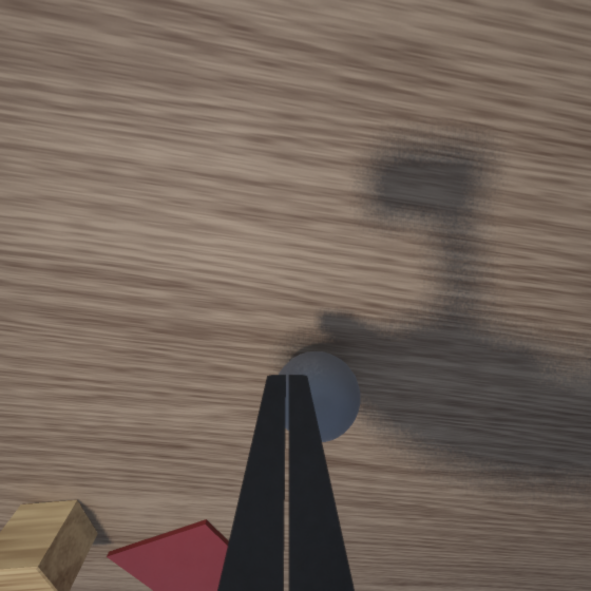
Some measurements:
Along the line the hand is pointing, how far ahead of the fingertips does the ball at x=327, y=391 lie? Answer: roughly 1 inch
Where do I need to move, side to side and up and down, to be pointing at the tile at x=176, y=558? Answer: left: 4 inches; down: 9 inches
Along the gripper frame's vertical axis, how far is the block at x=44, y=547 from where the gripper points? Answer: down: 6 inches
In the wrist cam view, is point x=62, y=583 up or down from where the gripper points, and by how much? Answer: down: 8 inches
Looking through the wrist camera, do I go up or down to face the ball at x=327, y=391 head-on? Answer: down
